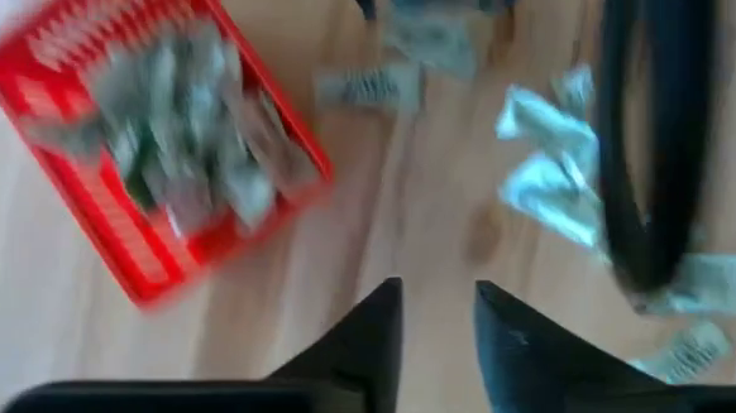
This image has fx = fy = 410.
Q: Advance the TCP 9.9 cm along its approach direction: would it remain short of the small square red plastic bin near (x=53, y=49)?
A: yes
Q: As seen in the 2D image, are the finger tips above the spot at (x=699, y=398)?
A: yes
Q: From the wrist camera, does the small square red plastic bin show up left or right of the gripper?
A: left
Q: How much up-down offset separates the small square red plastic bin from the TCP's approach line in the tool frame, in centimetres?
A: 7.2 up
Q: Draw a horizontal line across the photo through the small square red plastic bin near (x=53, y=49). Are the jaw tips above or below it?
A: below
